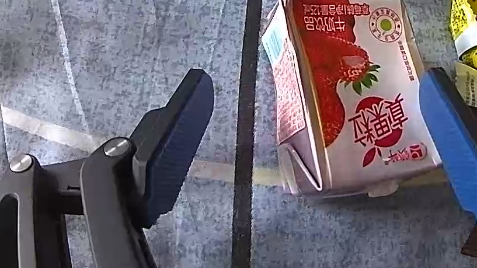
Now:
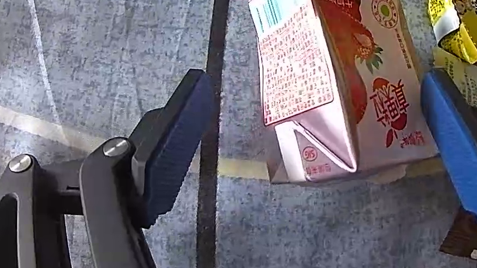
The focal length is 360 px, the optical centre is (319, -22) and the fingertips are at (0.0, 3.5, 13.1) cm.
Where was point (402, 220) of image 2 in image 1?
[427, 224]
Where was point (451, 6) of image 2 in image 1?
[474, 22]
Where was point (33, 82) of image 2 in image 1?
[60, 90]
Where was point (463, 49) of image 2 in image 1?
out of view
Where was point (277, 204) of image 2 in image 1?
[311, 211]
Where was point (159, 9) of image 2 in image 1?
[191, 19]
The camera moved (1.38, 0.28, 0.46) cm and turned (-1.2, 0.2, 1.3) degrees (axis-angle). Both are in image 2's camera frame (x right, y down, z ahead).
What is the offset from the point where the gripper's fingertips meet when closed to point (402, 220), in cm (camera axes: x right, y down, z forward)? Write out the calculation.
Same point in image 1: (427, 224)
Lens distortion: too large to triangulate
Depth by eye: about 11.7 cm
Right of the camera: about 3.3 cm
Down from the camera: about 9.6 cm
Offset = (right, down, depth) - fingertips = (3.3, 9.6, 11.7) - (0.0, 3.5, 13.1) = (3.3, 6.1, -1.4) cm
Would closing now pinch that exact spot? no
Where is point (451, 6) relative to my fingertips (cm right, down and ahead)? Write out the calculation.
Same point in image 1: (474, 22)
Lens distortion: too large to triangulate
Depth by eye: about 14.7 cm
Right of the camera: about 5.7 cm
Down from the camera: about 1.2 cm
Offset = (right, down, depth) - fingertips = (5.7, 1.2, 14.7) - (0.0, 3.5, 13.1) = (5.7, -2.3, 1.6) cm
Would closing now pinch that exact spot? no
